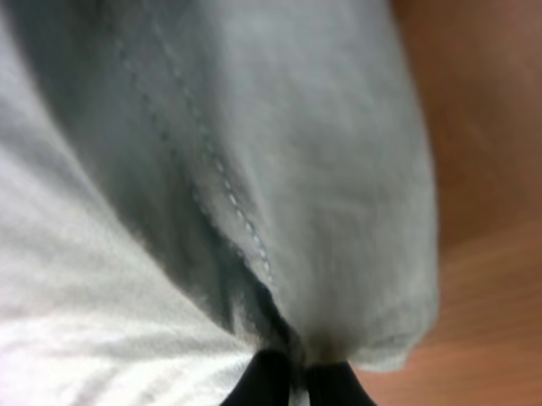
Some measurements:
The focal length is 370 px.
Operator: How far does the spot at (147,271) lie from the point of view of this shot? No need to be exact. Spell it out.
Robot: Nine centimetres.
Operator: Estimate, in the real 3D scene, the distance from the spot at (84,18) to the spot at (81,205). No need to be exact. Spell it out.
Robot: Four centimetres.
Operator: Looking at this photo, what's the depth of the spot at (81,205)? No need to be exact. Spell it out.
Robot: Eight centimetres.
